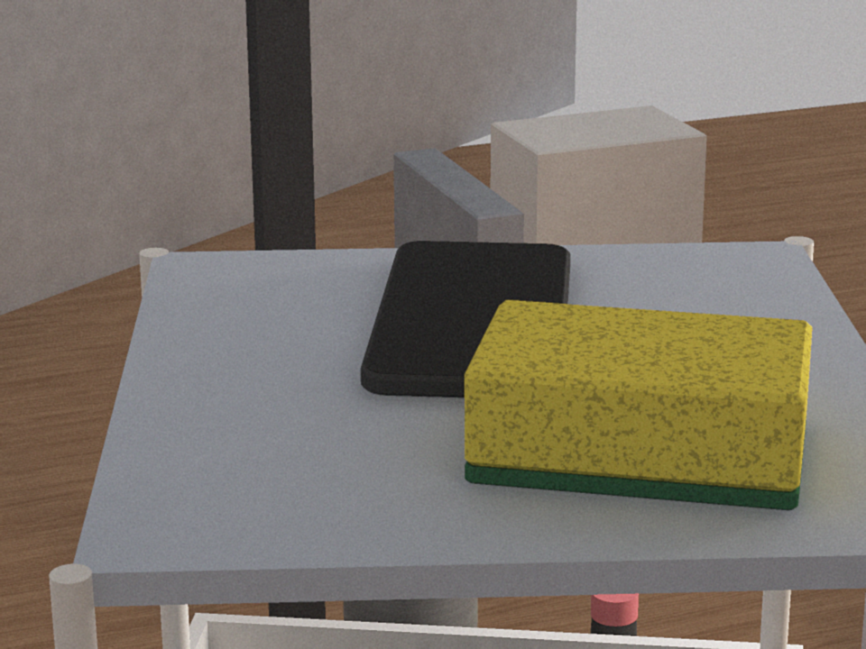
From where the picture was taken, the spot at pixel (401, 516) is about 63.1 cm away.
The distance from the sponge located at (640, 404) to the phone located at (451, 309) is 15.8 cm.
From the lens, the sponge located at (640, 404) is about 62.9 cm away.
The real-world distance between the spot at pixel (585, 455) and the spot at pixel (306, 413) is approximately 11.2 cm.
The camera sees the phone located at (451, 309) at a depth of 77.4 cm.
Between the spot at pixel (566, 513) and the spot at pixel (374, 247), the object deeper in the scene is the spot at pixel (374, 247).
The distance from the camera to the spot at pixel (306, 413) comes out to 70.4 cm.
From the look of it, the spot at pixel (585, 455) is 63.9 cm from the camera.
